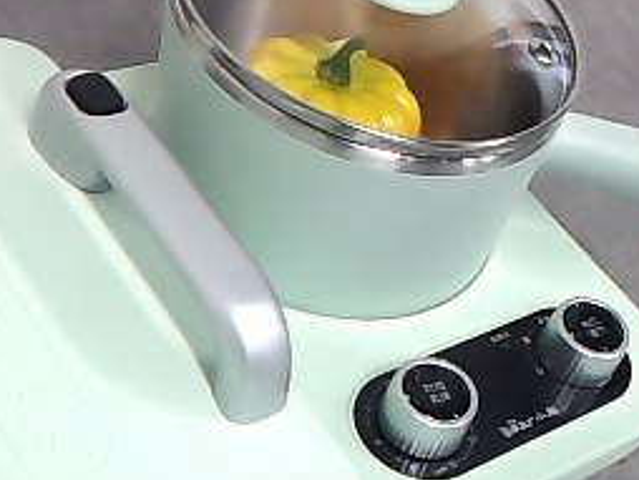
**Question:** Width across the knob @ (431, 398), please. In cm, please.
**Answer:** Somewhere near 3.3 cm.

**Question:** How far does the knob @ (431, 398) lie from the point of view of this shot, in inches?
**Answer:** Depth: 16.4 in.

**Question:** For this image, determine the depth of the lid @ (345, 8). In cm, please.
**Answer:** That's 42.1 cm.

